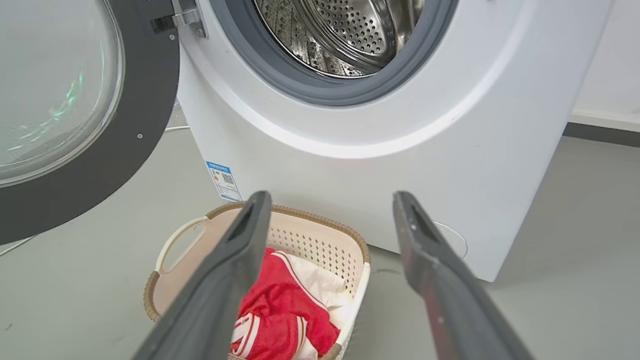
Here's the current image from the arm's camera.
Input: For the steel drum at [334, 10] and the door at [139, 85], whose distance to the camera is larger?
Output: steel drum
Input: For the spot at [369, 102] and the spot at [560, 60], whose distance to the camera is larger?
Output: spot at [369, 102]
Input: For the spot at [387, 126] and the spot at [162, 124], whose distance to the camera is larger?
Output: spot at [162, 124]
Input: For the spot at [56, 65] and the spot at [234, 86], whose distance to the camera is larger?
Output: spot at [234, 86]
